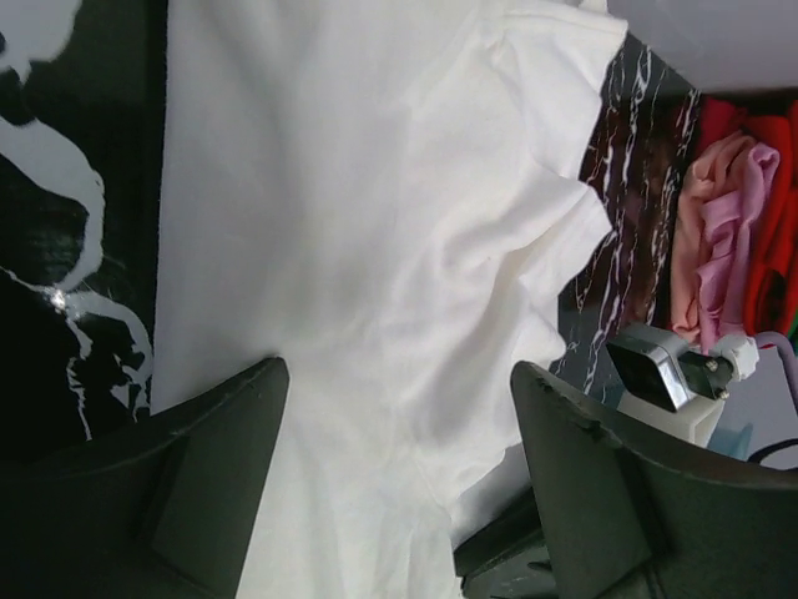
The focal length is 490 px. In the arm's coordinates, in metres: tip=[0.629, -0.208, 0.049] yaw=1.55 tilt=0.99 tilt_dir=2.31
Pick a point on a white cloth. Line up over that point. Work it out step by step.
White cloth: at (380, 219)
Where the gripper would land: (339, 347)
Offset right in the image ≈ 0.019 m
Offset up in the image ≈ 0.041 m
Image right, in the arm's axes = (cos(yaw), sin(yaw)) = (cos(1.55), sin(1.55)) = (0.021, 1.000)
Image up, in the arm's axes = (-sin(yaw), cos(yaw)) = (-1.000, 0.021)
Move = offset right × image right + offset up × image up = 0.019 × (0.021, 1.000) + 0.041 × (-1.000, 0.021) = (-0.041, 0.020) m
Target = tip + move = (0.629, -0.208) + (-0.041, 0.020) = (0.588, -0.188) m
Distance to move = √((-0.041)² + 0.020²) = 0.046 m
Lined up before moving (within 0.02 m)? 0.046 ≥ 0.02, so no
